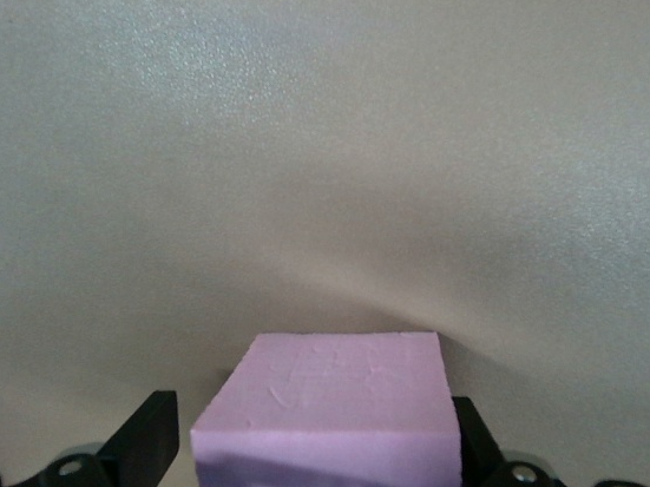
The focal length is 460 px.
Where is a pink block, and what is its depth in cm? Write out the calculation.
Position in the image: (328, 428)
Endpoints: (194, 428), (458, 428)
Apparent size = 458 - 194 = 264 px
Physical size ≈ 6.1 cm
Distance from the camera = focal length * physical size / apparent size = 460 * 6.1 / 264 = 10.6 cm
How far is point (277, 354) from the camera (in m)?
0.14
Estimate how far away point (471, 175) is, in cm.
14.7
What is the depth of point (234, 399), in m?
0.12
